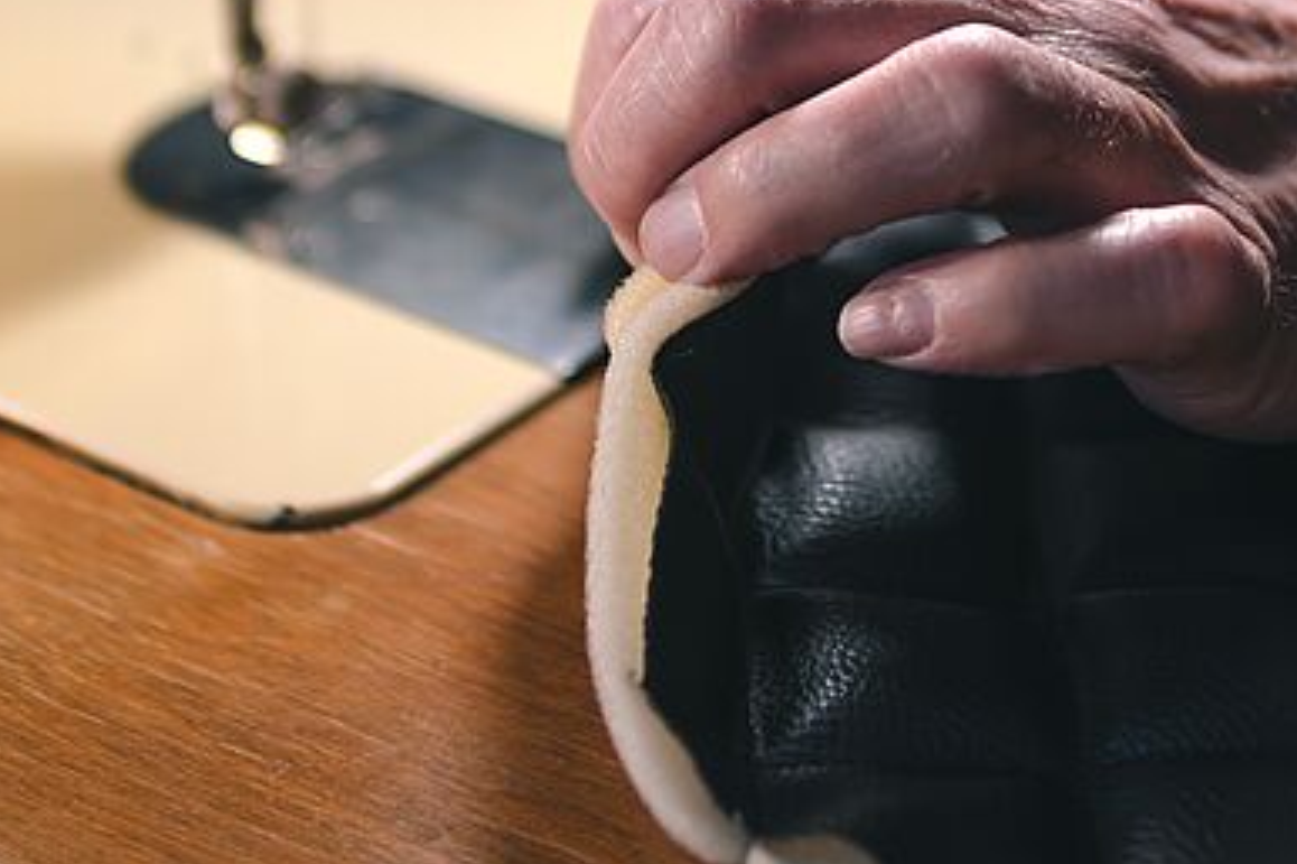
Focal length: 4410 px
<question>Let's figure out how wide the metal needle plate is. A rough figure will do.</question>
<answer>4 cm.</answer>
